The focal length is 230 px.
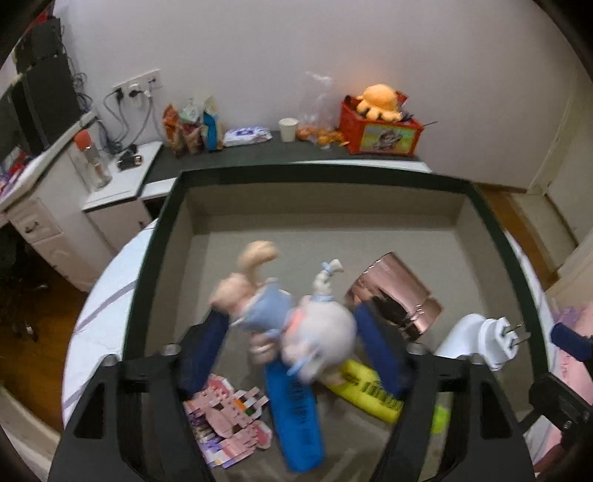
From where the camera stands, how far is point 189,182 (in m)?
0.171

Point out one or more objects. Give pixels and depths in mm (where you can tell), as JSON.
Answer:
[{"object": "blue tube", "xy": [297, 415], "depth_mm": 104}, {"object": "pink printed pack", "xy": [230, 419], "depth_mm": 95}, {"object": "grey tray", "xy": [319, 174], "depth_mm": 177}, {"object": "copper can", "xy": [398, 293], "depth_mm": 122}, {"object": "white plug adapter", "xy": [482, 341]}, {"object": "yellow highlighter", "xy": [371, 393], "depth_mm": 111}]

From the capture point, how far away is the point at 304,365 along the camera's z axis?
0.310ft

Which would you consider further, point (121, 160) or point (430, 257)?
point (121, 160)

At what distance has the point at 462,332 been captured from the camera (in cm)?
11.5

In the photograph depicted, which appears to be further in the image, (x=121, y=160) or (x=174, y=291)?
(x=121, y=160)

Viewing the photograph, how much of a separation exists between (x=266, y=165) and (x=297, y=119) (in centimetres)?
87.2

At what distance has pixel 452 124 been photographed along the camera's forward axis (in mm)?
980

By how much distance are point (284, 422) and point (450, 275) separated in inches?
7.35

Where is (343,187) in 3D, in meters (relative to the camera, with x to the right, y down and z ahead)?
(0.044, -0.048, 0.185)

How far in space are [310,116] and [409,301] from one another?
922 millimetres

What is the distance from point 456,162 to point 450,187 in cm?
155.7

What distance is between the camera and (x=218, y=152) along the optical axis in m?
0.844

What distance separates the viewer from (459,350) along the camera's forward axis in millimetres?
106

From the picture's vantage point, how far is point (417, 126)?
76.8 cm

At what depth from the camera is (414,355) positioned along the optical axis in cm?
6.8

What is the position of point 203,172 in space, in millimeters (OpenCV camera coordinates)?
(-71, -58, 168)

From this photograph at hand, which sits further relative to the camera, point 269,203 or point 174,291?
point 269,203
